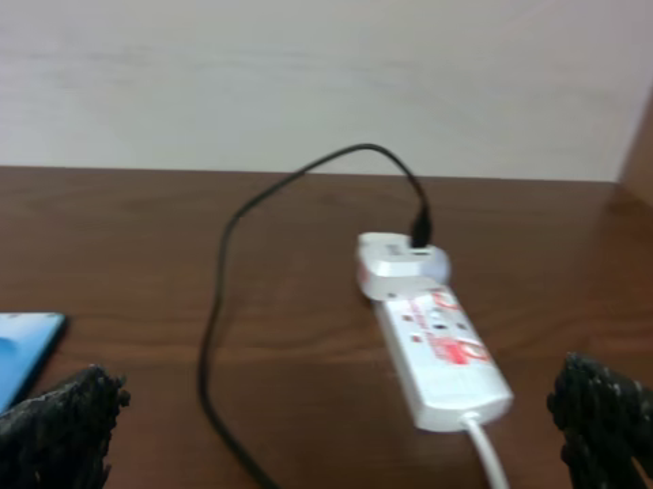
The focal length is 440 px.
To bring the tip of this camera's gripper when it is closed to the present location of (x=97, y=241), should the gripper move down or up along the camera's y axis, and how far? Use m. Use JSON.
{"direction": "up", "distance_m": 0.038}

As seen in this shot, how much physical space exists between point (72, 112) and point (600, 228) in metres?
0.665

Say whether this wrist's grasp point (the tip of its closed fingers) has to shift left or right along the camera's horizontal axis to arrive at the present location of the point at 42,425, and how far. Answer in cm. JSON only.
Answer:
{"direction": "left", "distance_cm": 4.5}

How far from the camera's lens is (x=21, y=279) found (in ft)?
1.235

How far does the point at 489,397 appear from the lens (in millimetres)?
280

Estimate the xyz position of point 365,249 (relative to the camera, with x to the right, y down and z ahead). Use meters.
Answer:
(0.032, 0.004, 0.363)

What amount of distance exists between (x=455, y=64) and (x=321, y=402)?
46.3 cm

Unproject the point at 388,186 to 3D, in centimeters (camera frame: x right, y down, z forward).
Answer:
(8.5, -7.9, 60.4)

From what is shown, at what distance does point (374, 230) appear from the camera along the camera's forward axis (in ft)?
1.632

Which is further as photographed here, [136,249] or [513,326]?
[136,249]

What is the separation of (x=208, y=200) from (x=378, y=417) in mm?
339

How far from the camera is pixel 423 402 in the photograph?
0.276 meters

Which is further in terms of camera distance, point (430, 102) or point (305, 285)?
point (430, 102)

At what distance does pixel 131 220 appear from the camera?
1.550 feet

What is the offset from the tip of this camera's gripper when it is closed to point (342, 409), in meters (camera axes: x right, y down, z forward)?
(0.011, 0.074, 0.196)

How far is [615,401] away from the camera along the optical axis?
0.252ft

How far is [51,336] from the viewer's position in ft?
1.022

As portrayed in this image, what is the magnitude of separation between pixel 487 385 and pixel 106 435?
0.253 m

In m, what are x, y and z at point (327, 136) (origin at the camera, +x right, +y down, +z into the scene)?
(0.001, -0.145, 0.592)

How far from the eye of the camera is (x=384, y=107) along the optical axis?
0.582 m

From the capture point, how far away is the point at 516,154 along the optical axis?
64.3 cm

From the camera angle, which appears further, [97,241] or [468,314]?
[97,241]

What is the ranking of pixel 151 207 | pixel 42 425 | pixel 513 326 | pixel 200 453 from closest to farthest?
1. pixel 42 425
2. pixel 200 453
3. pixel 513 326
4. pixel 151 207

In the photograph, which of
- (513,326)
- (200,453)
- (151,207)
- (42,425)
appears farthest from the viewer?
(151,207)

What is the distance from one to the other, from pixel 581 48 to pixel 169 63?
524 mm

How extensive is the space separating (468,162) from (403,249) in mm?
340

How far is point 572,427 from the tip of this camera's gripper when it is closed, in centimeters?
5.1
